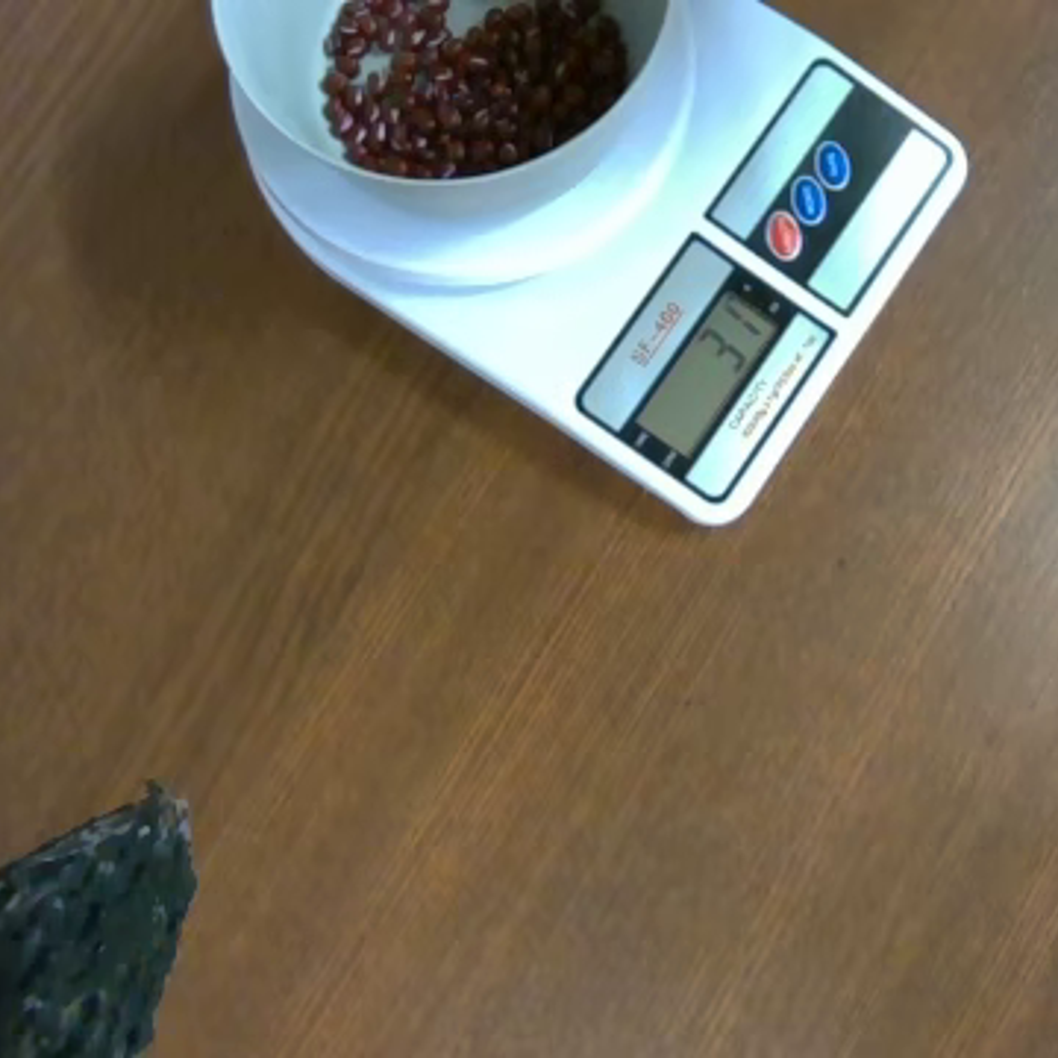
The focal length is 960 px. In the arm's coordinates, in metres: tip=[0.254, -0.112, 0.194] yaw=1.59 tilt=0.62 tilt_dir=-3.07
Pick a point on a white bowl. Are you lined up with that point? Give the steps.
White bowl: at (277, 77)
Spot straight below the gripper: (666, 746)
Error right in the picture ≈ -0.107 m
Error up in the picture ≈ 0.182 m
Picture right, in the arm's axes = (cos(yaw), sin(yaw)) = (cos(1.59), sin(1.59)) = (-0.019, 1.000)
Picture up, in the arm's axes = (-sin(yaw), cos(yaw)) = (-1.000, -0.019)
Move = error right × picture right + error up × picture up = -0.107 × (-0.019, 1.000) + 0.182 × (-1.000, -0.019) = (-0.180, -0.110) m
New position = tip + move = (0.254, -0.112) + (-0.180, -0.110) = (0.074, -0.222) m
Distance to move = √((-0.180)² + (-0.110)²) = 0.211 m
Lined up (within 0.02 m)? 0.211 ≥ 0.02, so no
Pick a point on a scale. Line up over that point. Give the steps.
Scale: at (656, 304)
Spot straight below the gripper: (666, 746)
Error right in the picture ≈ -0.003 m
Error up in the picture ≈ 0.135 m
Picture right, in the arm's axes = (cos(yaw), sin(yaw)) = (cos(1.59), sin(1.59)) = (-0.019, 1.000)
Picture up, in the arm's axes = (-sin(yaw), cos(yaw)) = (-1.000, -0.019)
Move = error right × picture right + error up × picture up = -0.003 × (-0.019, 1.000) + 0.135 × (-1.000, -0.019) = (-0.135, -0.006) m
New position = tip + move = (0.254, -0.112) + (-0.135, -0.006) = (0.119, -0.118) m
Distance to move = √((-0.135)² + (-0.006)²) = 0.135 m
Lined up to begin with (within 0.02 m)? 0.135 ≥ 0.02, so no
